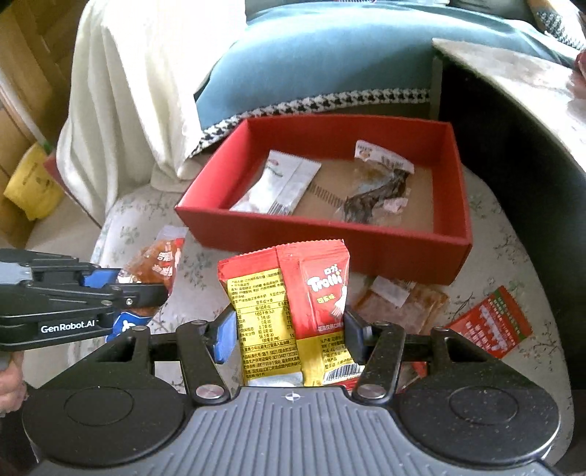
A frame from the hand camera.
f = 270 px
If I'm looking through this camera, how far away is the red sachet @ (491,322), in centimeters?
20.1 centimeters
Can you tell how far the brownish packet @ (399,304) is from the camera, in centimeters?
23.6 centimeters
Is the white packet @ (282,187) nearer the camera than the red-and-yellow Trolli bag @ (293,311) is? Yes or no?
no
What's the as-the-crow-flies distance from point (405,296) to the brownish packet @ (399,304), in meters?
0.010 meters
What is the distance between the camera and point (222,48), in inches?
14.4 inches
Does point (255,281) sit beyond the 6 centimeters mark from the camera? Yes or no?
yes
